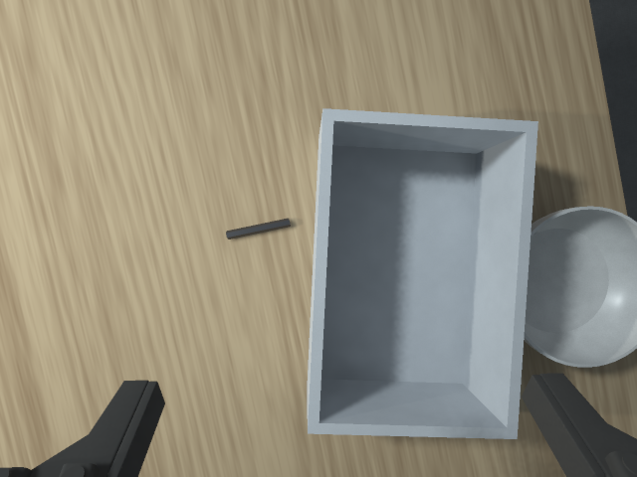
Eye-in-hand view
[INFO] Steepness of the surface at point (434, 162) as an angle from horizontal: 0°
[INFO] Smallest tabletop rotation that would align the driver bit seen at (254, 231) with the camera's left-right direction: 12°
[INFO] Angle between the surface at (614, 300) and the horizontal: 45°
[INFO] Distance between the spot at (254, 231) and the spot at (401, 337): 15cm
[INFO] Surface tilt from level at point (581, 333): 44°
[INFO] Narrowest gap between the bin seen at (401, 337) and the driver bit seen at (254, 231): 2cm
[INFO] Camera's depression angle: 87°
